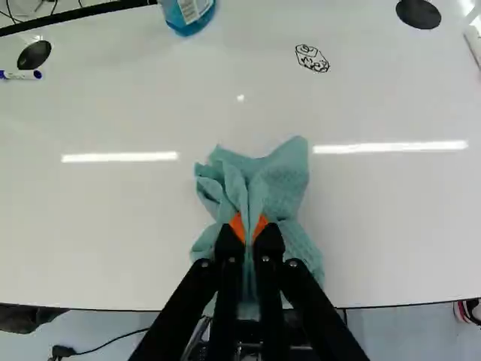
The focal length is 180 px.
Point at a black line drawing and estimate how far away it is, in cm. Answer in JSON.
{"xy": [311, 58], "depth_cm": 32.7}
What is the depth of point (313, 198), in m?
0.27
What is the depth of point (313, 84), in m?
0.31
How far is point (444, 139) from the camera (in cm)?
27.4
